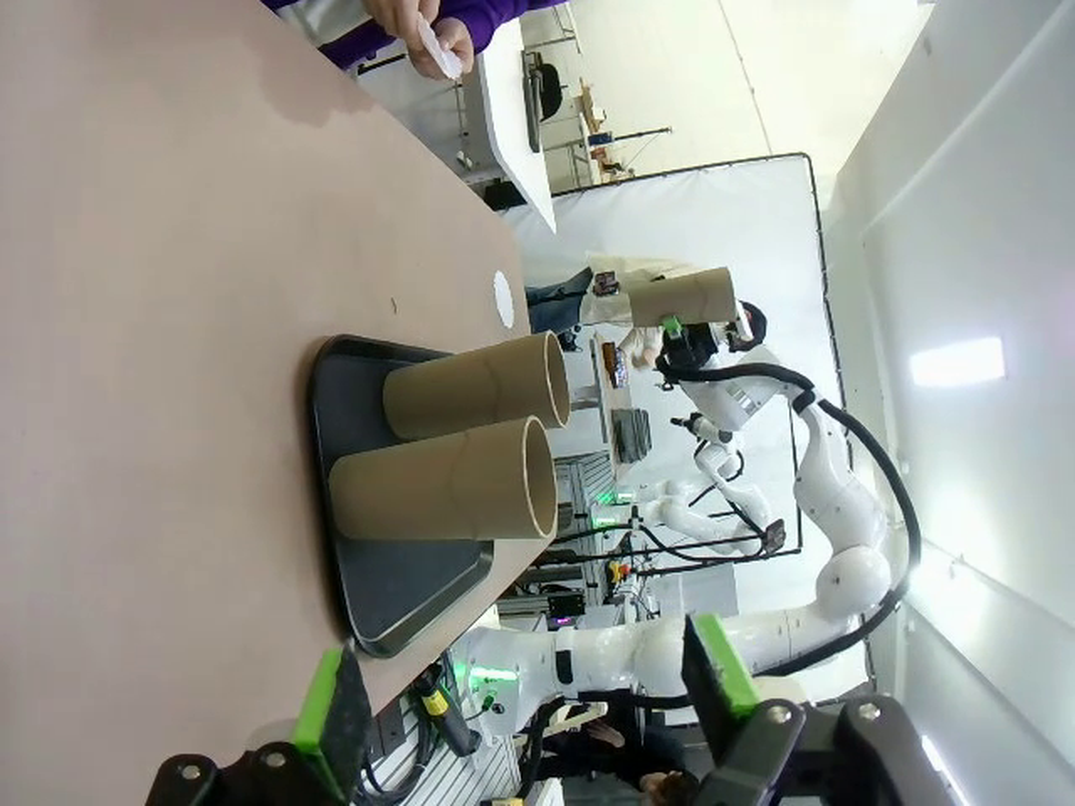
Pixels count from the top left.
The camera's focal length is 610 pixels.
Q1. I'm curious how wide the cup located at column 479, row 482 is. Roughly is fine.
A1. 7 cm

Q2. Tell me: the cup located at column 479, row 482 or the black tray, which is nearer the camera?
A2. The cup

Q3. how long the cup located at column 479, row 482 is? Roughly is fine.
A3. 17 cm

